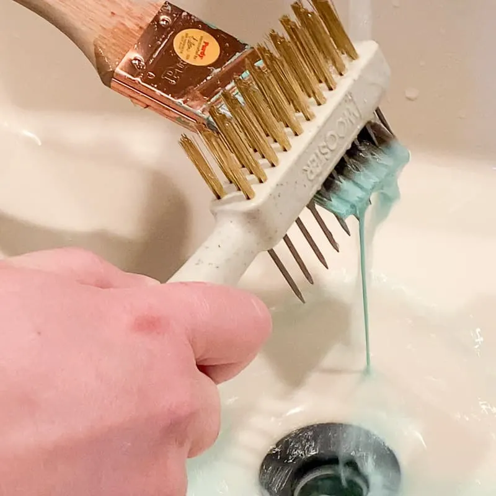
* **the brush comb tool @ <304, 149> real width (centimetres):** 6.7
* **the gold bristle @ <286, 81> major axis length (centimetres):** 3.1
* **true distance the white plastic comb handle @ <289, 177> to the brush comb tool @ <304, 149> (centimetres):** 1.1
